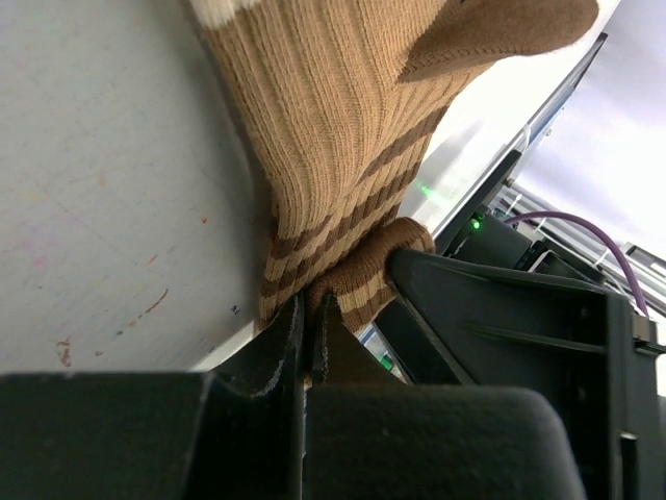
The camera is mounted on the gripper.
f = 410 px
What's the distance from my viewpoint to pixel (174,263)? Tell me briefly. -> Measured from the camera, pixel (174,263) is 8.4 cm away.
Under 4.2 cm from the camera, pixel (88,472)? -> yep
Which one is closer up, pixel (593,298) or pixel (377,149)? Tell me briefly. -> Looking at pixel (593,298) and pixel (377,149), the camera sits closer to pixel (377,149).
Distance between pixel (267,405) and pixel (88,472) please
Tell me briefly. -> From pixel (267,405) to pixel (88,472) it is 2.4 cm.
